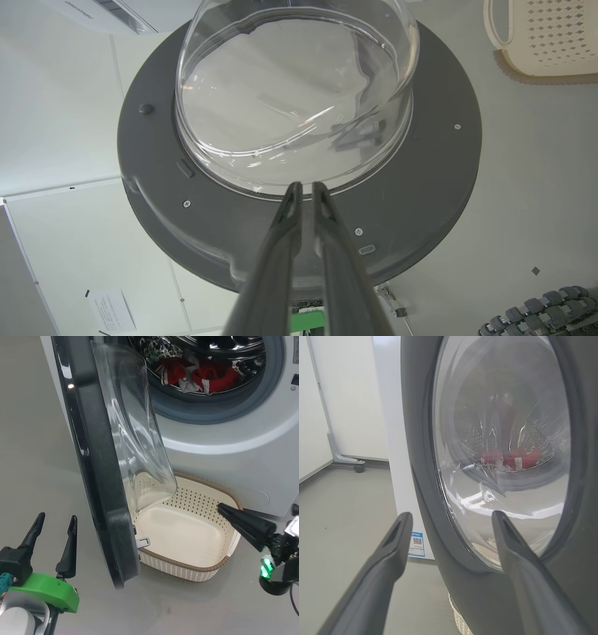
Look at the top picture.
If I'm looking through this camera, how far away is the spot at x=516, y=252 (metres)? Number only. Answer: 0.444
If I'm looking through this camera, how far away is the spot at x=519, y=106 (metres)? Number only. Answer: 0.480
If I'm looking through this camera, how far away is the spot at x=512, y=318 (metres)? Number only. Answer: 0.376
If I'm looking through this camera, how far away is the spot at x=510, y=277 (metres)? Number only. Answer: 0.448
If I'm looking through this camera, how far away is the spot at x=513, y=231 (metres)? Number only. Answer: 0.461
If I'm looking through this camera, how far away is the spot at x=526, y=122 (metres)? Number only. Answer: 0.462
